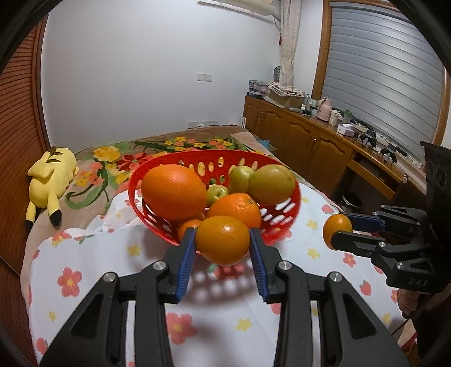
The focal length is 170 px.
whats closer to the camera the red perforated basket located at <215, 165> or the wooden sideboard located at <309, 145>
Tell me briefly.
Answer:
Pretty sure it's the red perforated basket.
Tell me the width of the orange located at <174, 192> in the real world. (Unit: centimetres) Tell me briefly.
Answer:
Maybe 8.6 cm.
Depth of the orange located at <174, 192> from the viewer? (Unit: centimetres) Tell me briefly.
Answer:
Its depth is about 20.4 cm.
